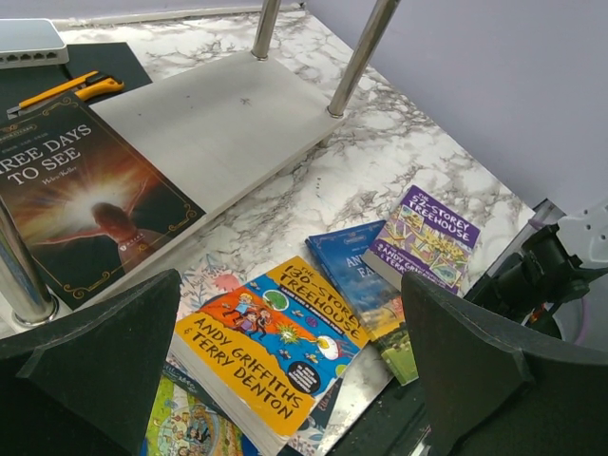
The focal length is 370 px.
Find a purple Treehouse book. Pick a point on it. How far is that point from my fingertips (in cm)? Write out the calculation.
Where the fingertips would meet: at (290, 280), depth ≈ 14.9 cm
Purple Treehouse book: at (425, 239), depth ≈ 54.0 cm
Ahead = object depth - fingertip depth = 54.0 - 14.9 = 39.1 cm
Right of the fingertips ≈ 17.8 cm
Down from the fingertips ≈ -0.8 cm
Straight-line distance = √(ahead² + right² + down²) = √(39.1² + 17.8² + (-0.8)²) = 43.0 cm
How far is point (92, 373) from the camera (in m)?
0.088
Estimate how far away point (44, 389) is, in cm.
7.2
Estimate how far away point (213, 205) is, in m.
0.406
